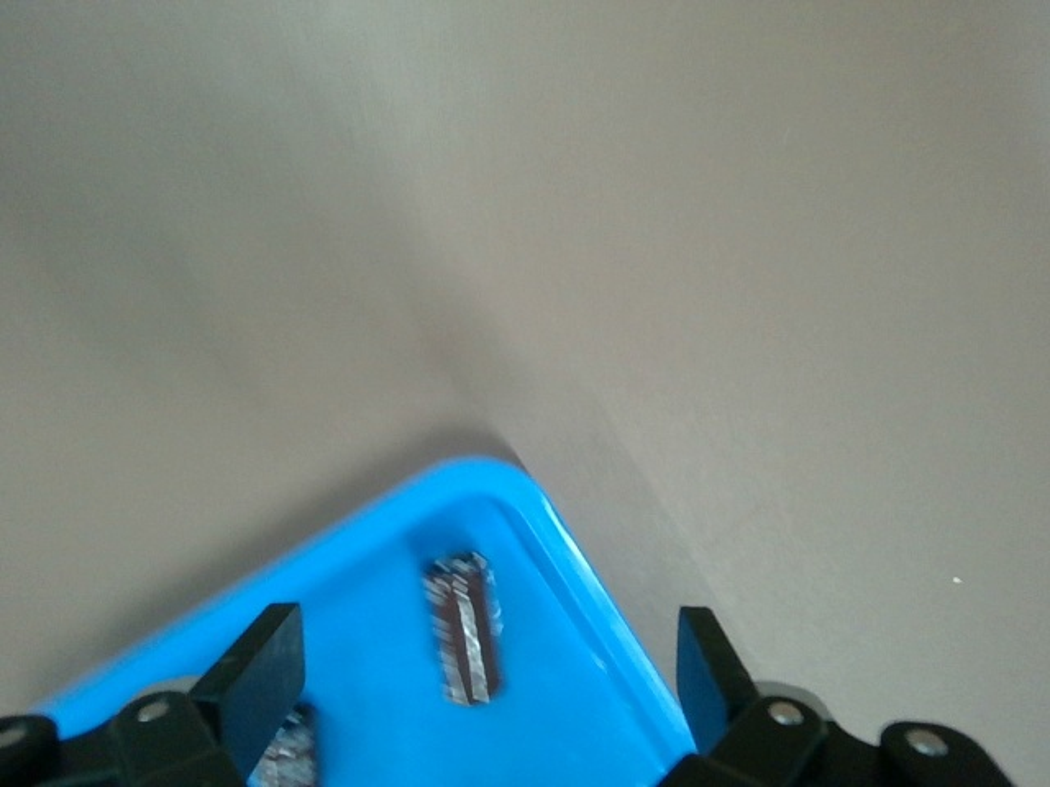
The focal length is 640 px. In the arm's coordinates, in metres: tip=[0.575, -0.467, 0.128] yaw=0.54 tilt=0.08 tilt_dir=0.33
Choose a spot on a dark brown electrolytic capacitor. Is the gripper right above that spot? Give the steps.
Dark brown electrolytic capacitor: at (456, 581)
Spot straight below the gripper: (486, 516)
Error right in the image ≈ -0.013 m
Error up in the image ≈ -0.027 m
Image right, in the arm's axes = (cos(yaw), sin(yaw)) = (cos(0.54), sin(0.54)) = (0.858, 0.514)
Image up, in the arm's axes = (-sin(yaw), cos(yaw)) = (-0.514, 0.858)
Move = error right × image right + error up × image up = -0.013 × (0.858, 0.514) + (-0.027) × (-0.514, 0.858) = (0.003, -0.030) m
Goal = tip + move = (0.575, -0.467) + (0.003, -0.030) = (0.578, -0.497) m
Distance to move = √(0.003² + (-0.030)²) = 0.030 m
Lined up (within 0.02 m)? 0.030 ≥ 0.02, so no
